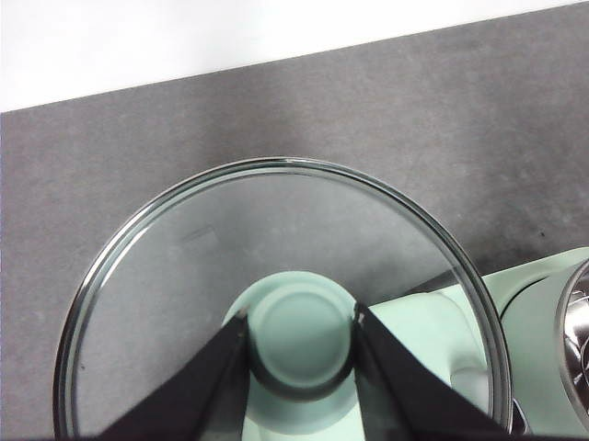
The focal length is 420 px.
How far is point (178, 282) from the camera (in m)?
0.38
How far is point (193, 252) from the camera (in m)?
0.38
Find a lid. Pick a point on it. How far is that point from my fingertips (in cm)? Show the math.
Where the fingertips would meet: at (304, 321), depth: about 12.3 cm
Lid: at (319, 222), depth: about 40.8 cm
Forward = object depth - fingertip depth = 40.8 - 12.3 = 28.5 cm
Right of the fingertips: about 1.7 cm
Down from the fingertips: about -2.8 cm
Straight-line distance = sqrt(forward^2 + right^2 + down^2) = sqrt(28.5^2 + 1.7^2 + (-2.8)^2) = 28.7 cm
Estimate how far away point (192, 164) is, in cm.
44.3
